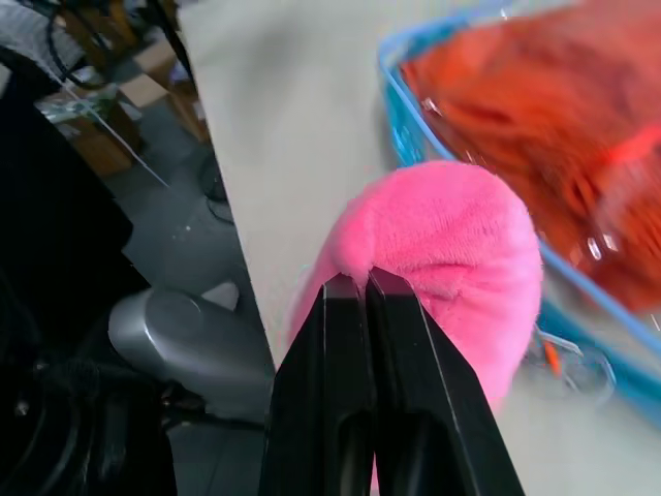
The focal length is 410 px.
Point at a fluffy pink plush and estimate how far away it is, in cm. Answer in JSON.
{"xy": [454, 248], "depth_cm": 10.0}
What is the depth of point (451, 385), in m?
0.061
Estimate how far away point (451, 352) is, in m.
0.067
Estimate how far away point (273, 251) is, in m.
0.241
